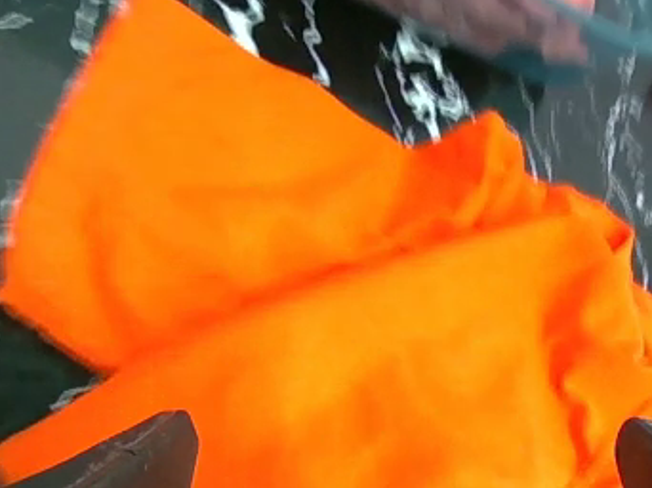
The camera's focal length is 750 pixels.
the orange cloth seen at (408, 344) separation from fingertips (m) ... 0.131
